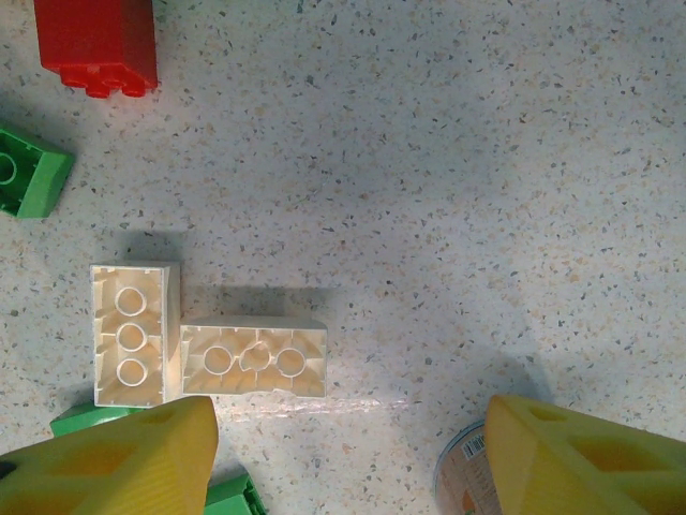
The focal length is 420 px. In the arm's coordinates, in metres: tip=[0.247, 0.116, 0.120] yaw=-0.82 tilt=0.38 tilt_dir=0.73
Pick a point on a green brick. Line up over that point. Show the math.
Green brick: at (34, 166)
Going straight down, the gripper lands at: (347, 314)
Offset right in the picture ~ -0.131 m
Offset up in the picture ~ 0.069 m
Picture right, in the arm's axes = (cos(yaw), sin(yaw)) = (cos(-0.82), sin(-0.82)) = (0.682, -0.731)
Picture up, in the arm's axes = (-sin(yaw), cos(yaw)) = (0.731, 0.682)
Move = offset right * picture right + offset up * picture up = -0.131 * (0.682, -0.731) + 0.069 * (0.731, 0.682) = (-0.039, 0.143) m
Target = tip + move = (0.247, 0.116) + (-0.039, 0.143) = (0.208, 0.259) m
Distance to move = sqrt((-0.039)**2 + 0.143**2) = 0.148 m
Lined up before the move (within 0.02 m)? 0.148 >= 0.02, so no
